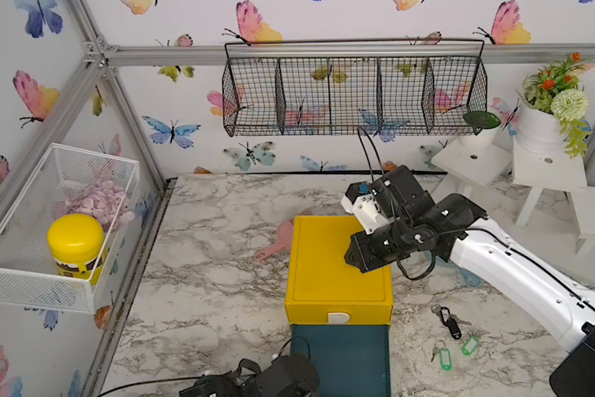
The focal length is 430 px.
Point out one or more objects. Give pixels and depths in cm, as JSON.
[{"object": "key with black tag", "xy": [453, 324], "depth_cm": 95.9}, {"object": "yellow plastic drawer box", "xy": [327, 288], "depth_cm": 76.3}, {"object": "small white pot green plant", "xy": [481, 125], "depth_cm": 103.6}, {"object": "white stepped plant stand", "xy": [534, 172], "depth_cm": 94.0}, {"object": "pink flower bunch", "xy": [106, 201], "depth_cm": 70.4}, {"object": "yellow lidded jar", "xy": [76, 242], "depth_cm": 64.2}]
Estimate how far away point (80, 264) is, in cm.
65.7
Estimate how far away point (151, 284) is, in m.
1.030
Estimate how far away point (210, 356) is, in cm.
91.8
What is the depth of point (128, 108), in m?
1.054
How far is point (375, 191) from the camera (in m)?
0.642
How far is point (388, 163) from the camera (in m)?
1.277
